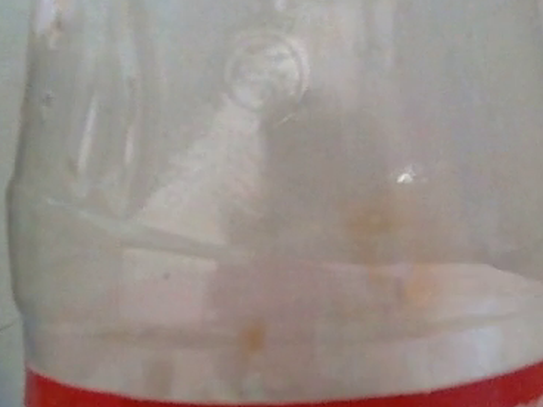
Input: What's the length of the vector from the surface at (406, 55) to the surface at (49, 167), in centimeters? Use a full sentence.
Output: In the real scene, the surface at (406, 55) and the surface at (49, 167) are separated by 10.5 cm, point to point.
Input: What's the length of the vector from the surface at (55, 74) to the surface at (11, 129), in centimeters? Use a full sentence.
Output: In the real scene, the surface at (55, 74) and the surface at (11, 129) are separated by 2.3 cm, point to point.
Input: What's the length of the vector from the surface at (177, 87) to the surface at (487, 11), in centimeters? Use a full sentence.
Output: In the real scene, the surface at (177, 87) and the surface at (487, 11) are separated by 7.7 cm, point to point.
